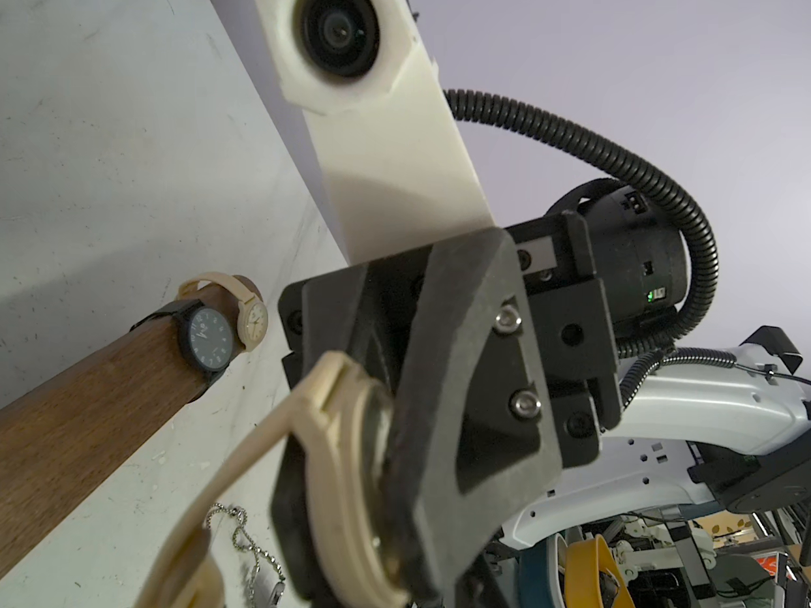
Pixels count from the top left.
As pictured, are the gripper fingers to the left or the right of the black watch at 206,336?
Right.
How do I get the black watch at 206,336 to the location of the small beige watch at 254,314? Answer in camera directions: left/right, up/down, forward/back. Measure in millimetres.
Right: 15 mm / up: 13 mm / forward: 43 mm.
